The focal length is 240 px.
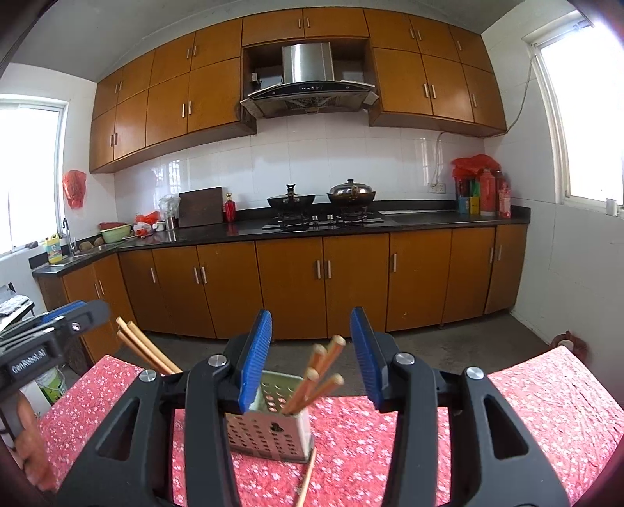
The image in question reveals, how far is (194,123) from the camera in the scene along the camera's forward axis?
4.265 feet

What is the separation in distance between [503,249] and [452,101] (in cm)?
107.2

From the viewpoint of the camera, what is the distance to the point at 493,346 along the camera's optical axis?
3.714 feet

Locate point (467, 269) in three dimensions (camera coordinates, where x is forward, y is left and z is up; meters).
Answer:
(1.294, -0.984, -0.100)

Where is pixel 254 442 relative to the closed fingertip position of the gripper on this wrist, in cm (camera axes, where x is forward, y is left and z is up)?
(10.4, 7.5, -20.7)

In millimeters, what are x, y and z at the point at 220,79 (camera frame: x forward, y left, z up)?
(1218, 609, 1163)

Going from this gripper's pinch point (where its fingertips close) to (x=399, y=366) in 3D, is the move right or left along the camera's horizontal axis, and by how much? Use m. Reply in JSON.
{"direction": "right", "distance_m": 0.029}

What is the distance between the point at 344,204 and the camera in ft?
4.739

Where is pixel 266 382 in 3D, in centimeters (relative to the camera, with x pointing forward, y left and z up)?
(25.8, 5.4, -15.5)

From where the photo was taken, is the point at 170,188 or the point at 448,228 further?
the point at 170,188

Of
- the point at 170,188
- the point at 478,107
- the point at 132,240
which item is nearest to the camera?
the point at 478,107

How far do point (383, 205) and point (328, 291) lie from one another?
82.7 cm

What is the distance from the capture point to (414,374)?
67 millimetres

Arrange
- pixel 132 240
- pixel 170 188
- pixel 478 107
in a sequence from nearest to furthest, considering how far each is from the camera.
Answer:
pixel 478 107, pixel 132 240, pixel 170 188

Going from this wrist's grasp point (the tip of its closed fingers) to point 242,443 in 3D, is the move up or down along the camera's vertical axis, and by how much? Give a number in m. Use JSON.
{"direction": "down", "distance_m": 0.223}

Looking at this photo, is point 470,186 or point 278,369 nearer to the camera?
point 278,369

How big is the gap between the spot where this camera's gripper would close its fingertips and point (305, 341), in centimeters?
147.4

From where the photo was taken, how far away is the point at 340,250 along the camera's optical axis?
1.290 meters

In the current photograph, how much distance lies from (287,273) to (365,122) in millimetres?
1262

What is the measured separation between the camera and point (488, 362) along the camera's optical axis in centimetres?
101.6

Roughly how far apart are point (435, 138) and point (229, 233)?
171.5 centimetres

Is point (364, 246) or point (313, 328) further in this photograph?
point (313, 328)

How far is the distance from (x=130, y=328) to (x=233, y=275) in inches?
47.45

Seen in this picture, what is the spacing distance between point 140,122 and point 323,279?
178.4 centimetres

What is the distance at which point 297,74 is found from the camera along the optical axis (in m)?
1.264

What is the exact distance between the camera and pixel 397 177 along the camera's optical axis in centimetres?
170.0

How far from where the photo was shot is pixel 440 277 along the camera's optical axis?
1.317 meters
